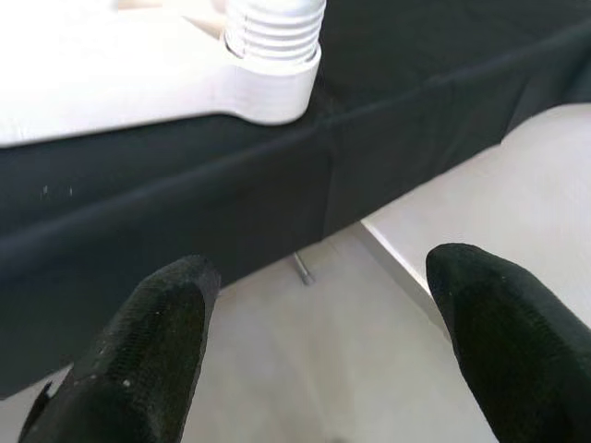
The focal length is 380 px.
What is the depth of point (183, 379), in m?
0.07
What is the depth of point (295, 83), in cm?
20.8
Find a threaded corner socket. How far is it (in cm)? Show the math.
Pixel: (274, 54)
Opposite edges: (223, 32), (319, 32)
Span in the image = 319 − 223 = 96 px
Actual span ≈ 5.1 cm
Depth = focal length × actual span ÷ span in the image = 380 × 5.1 ÷ 96 = 20.2 cm
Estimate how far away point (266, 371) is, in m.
0.83
